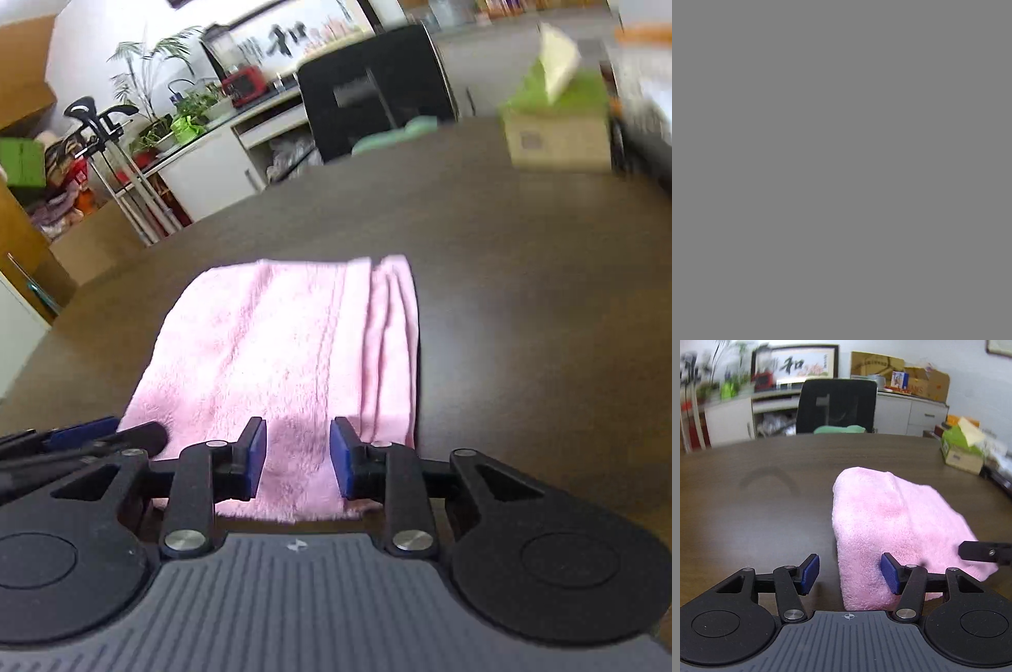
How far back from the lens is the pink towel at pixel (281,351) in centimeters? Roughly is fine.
21cm.
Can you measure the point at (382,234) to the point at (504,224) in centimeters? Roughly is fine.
10cm.
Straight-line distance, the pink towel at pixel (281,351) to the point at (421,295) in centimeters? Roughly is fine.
9cm.
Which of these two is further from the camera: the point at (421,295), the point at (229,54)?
The point at (229,54).
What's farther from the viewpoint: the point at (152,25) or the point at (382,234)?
The point at (152,25).
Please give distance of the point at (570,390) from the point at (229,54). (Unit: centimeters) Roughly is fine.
184cm.
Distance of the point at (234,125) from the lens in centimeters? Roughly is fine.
130cm.
